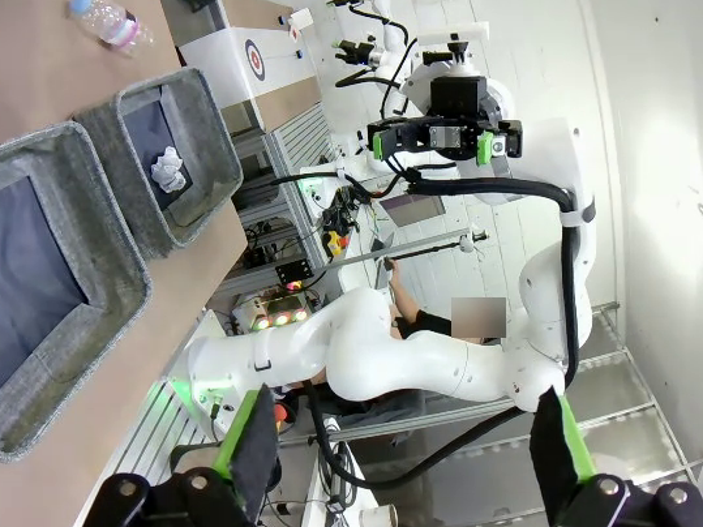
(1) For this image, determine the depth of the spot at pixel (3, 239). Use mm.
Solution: Depth: 389 mm.
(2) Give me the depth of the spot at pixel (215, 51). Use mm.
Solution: Roughly 1519 mm.
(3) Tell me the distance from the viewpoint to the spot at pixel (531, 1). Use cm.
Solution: It's roughly 272.8 cm from the lens.
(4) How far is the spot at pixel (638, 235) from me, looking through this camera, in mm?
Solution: Maybe 2944 mm.
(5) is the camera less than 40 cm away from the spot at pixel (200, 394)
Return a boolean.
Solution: False
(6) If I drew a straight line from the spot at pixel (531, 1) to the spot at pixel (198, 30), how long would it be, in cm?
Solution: Straight line: 217.7 cm.
